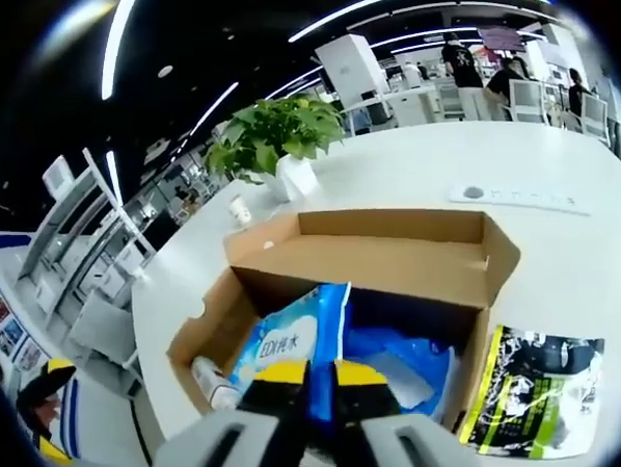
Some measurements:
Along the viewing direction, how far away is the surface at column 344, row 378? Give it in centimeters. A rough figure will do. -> 8 centimeters
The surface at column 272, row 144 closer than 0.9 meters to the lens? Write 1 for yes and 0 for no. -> 1
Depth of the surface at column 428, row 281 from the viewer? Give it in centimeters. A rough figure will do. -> 14 centimeters
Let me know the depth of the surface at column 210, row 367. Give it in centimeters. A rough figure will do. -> 20 centimeters
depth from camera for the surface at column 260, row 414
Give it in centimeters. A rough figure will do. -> 5 centimeters
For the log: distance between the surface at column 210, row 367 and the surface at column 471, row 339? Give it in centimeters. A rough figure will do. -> 25 centimeters
